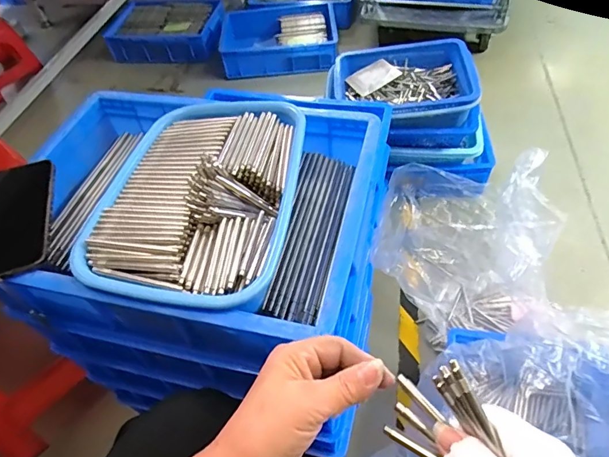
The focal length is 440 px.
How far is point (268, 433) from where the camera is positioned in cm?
27.5

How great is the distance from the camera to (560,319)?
669 mm

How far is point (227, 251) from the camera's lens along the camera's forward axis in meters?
0.428

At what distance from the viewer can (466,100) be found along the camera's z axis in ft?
3.062

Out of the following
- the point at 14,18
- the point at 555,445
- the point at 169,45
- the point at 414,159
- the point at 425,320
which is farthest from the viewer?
the point at 14,18

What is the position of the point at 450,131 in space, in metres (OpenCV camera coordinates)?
(0.322, -0.215, 0.973)

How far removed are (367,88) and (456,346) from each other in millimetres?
610

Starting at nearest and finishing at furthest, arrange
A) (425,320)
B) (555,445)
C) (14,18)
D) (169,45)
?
(555,445) → (425,320) → (169,45) → (14,18)

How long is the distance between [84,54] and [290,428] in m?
1.716

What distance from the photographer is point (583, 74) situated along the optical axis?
4.681 feet

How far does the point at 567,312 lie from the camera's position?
26.40 inches

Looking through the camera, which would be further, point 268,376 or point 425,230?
point 425,230

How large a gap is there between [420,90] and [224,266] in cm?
77.0

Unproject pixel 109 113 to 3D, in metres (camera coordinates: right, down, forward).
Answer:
(-0.275, -0.161, 0.613)

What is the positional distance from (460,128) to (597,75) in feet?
2.573

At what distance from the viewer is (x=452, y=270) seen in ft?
3.114

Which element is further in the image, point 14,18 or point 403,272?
point 14,18

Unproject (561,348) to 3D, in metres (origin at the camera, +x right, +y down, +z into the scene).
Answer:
(0.358, 0.167, 0.618)

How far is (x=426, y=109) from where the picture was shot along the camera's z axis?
956 millimetres

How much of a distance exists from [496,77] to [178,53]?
113.8cm

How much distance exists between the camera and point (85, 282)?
401 mm

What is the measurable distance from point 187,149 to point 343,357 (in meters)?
0.337

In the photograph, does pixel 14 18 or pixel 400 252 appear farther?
pixel 14 18
